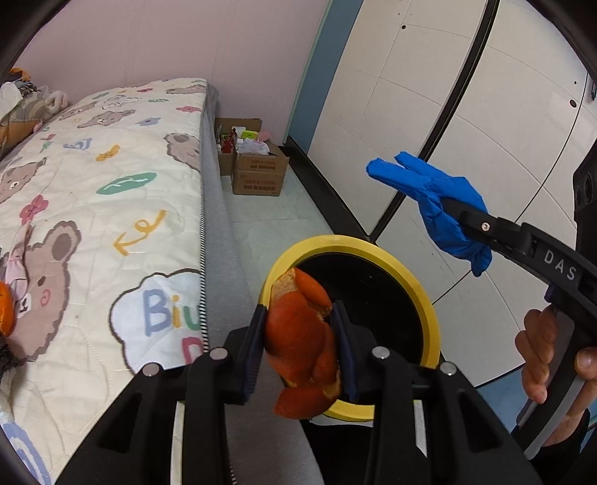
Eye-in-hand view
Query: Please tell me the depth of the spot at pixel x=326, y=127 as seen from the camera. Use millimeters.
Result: Approx. 1152 millimeters
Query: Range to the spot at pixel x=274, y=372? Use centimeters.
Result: Approx. 20.3 centimeters
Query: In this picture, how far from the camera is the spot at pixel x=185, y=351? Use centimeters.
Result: Approx. 16.9 centimeters
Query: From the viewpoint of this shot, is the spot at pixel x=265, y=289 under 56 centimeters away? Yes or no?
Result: Yes
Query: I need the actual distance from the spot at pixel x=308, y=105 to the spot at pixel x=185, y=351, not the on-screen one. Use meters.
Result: Approx. 1.537 meters
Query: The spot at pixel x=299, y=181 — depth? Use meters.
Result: Approx. 1.527 meters
